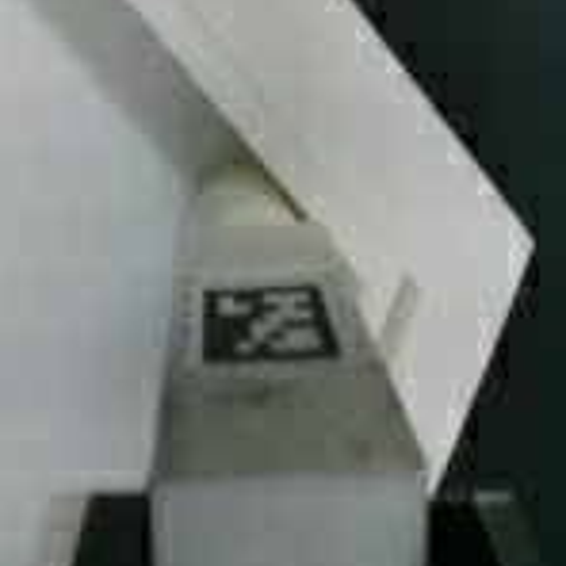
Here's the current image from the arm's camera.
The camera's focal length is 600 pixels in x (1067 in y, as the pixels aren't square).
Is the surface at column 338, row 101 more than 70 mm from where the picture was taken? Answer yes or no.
yes
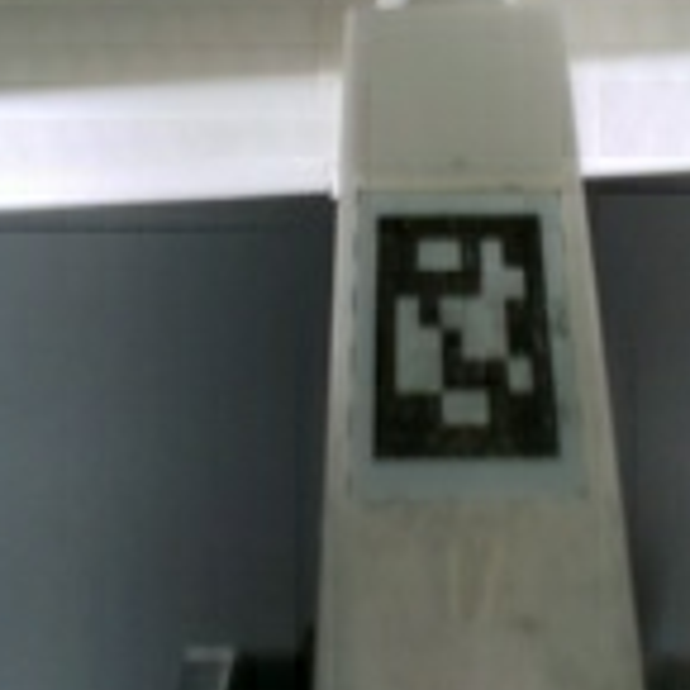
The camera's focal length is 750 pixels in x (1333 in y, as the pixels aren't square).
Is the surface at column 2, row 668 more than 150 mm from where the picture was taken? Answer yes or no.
yes
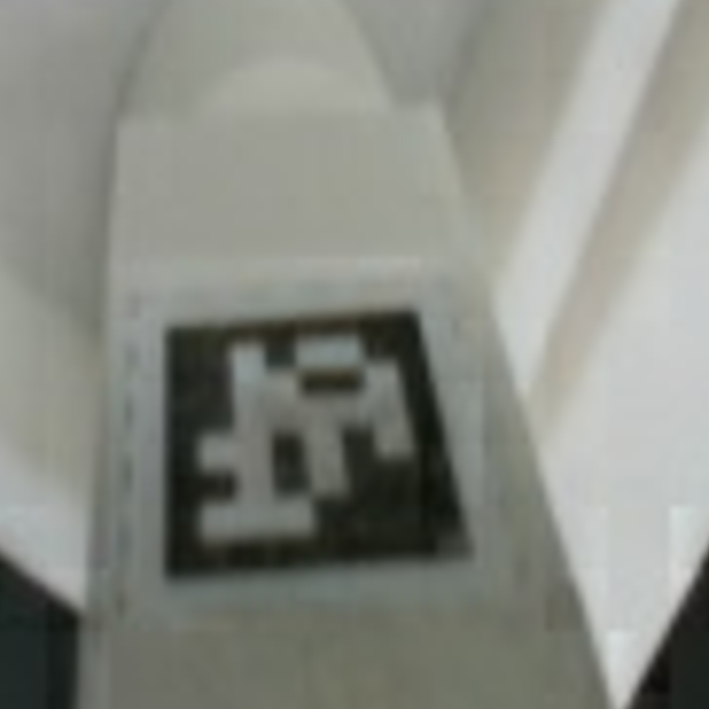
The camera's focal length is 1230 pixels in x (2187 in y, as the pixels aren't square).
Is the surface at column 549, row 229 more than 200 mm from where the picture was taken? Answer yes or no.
no
